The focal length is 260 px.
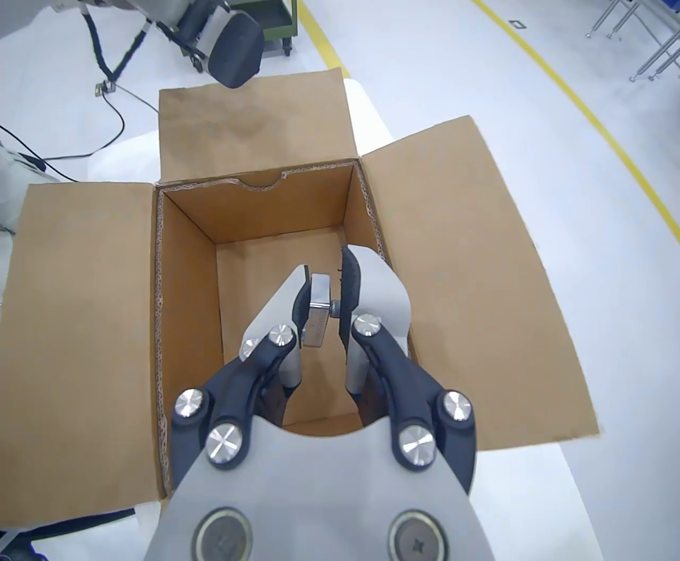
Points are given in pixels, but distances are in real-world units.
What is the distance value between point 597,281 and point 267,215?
1.667 m

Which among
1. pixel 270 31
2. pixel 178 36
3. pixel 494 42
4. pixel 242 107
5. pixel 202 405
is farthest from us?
pixel 494 42

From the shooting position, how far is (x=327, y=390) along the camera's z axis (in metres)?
0.357

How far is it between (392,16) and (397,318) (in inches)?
99.15

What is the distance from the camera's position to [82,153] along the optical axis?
118.6cm

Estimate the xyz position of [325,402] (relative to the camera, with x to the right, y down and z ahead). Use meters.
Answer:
(-0.008, 0.183, 0.352)

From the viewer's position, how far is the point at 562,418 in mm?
172

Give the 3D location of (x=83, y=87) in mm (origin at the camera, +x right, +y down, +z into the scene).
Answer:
(-1432, -1075, 1333)

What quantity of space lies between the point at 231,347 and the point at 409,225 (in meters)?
0.298

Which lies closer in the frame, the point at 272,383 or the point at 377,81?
the point at 272,383

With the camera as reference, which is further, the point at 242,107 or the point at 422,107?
the point at 422,107

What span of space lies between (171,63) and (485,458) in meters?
2.191

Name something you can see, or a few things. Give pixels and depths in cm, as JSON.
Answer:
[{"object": "box", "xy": [265, 212], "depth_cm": 35.8}]

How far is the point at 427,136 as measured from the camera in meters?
0.262

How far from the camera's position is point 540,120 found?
1504mm

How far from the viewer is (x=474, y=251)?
220mm

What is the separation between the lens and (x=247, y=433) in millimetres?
60

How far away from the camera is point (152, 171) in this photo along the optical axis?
0.459 m
